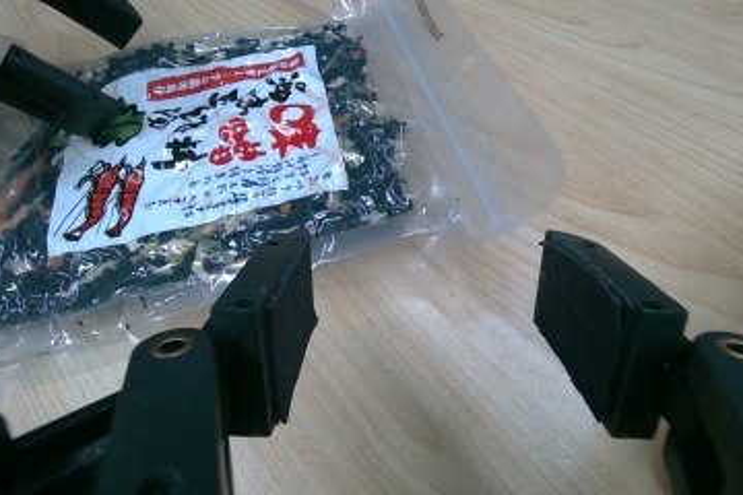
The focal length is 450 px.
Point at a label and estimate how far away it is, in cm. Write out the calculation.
Position in the image: (232, 153)
Edge pixels: (59, 175), (328, 110)
Size in the image = √((328 − 59)² + (175 − 110)²) = 277 px
Physical size ≈ 12.0 cm
Distance = focal length × physical size ÷ size in the image = 450 × 12.0 ÷ 277 = 19.5 cm
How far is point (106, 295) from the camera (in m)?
0.17
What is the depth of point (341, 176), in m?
0.18
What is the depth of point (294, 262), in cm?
9.0
